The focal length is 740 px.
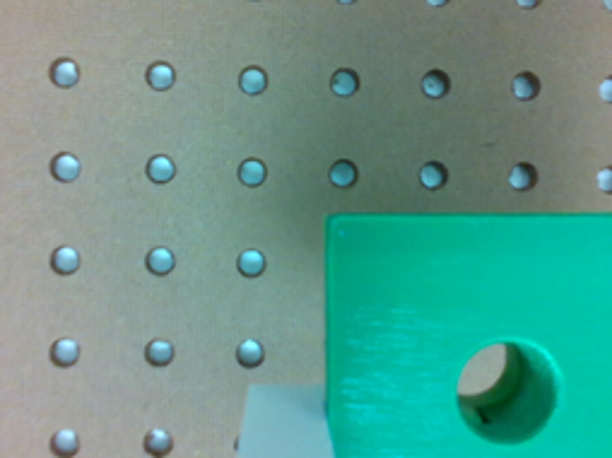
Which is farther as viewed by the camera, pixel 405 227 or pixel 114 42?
pixel 114 42

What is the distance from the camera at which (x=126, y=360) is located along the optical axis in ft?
0.676

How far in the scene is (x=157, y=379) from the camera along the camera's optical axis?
20.7 centimetres

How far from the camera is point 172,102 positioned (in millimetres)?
202

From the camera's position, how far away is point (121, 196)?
203 millimetres

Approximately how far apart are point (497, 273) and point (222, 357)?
10.6 centimetres

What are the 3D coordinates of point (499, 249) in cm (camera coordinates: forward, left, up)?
(12.1, -3.2, -0.3)

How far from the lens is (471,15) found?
8.09 inches

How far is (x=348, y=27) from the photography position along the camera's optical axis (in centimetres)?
20.4

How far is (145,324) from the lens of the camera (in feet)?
0.674

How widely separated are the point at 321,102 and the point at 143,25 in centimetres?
5.3

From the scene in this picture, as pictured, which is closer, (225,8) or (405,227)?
(405,227)

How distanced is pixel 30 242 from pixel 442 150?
0.116m

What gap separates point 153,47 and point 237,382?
9.5cm

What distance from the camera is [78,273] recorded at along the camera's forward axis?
0.668 ft

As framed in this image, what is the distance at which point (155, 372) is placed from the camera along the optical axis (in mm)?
207

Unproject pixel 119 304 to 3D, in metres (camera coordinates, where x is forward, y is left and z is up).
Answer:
(0.205, 0.051, -0.021)

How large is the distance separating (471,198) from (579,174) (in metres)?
0.032

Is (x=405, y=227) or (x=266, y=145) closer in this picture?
(x=405, y=227)

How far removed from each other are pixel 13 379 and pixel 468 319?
13.8 cm

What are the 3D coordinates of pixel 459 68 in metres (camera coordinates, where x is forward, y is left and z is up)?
(0.206, -0.043, 0.045)
